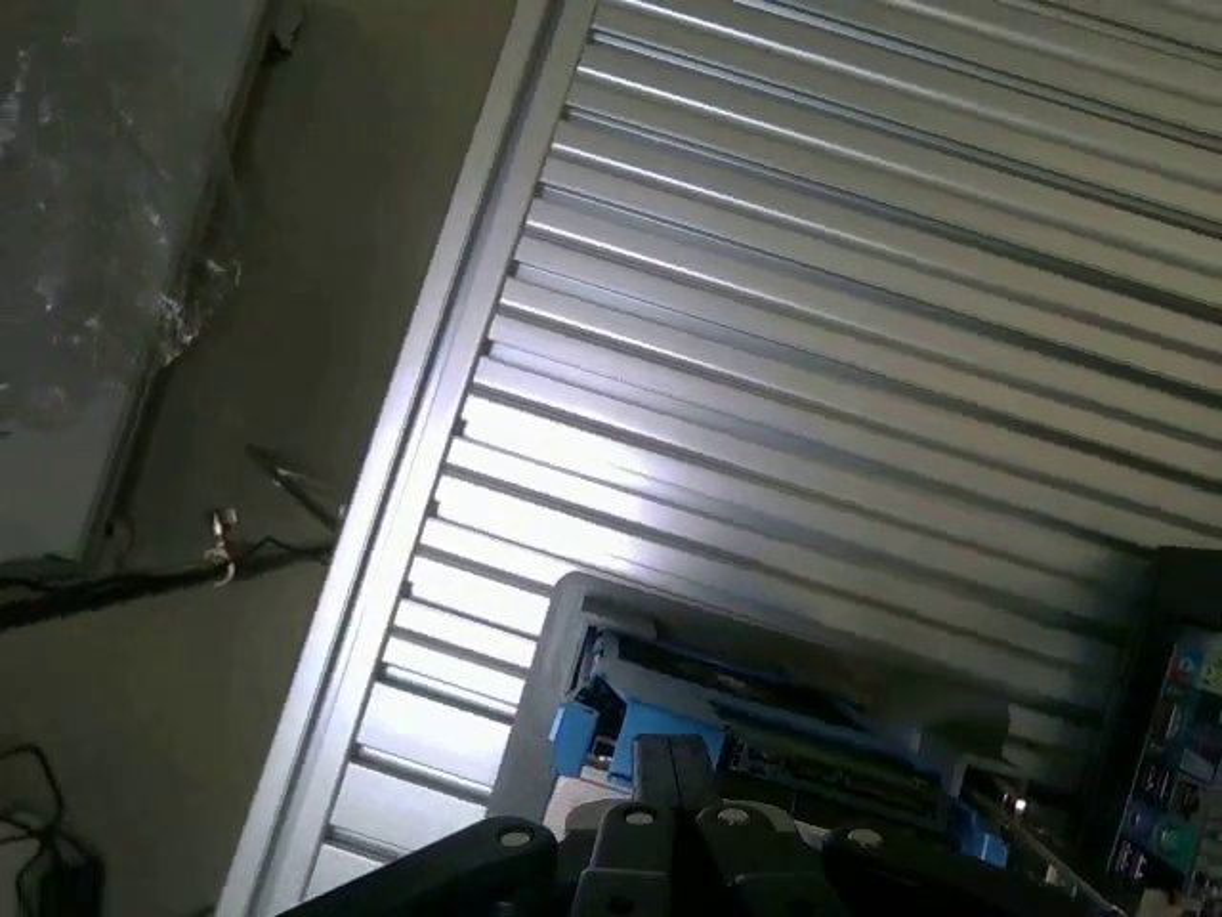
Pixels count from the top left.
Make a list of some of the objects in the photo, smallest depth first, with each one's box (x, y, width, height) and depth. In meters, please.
clear plastic bag: [0, 0, 241, 436]; 1.042 m
black power adapter: [0, 745, 105, 172]; 1.153 m

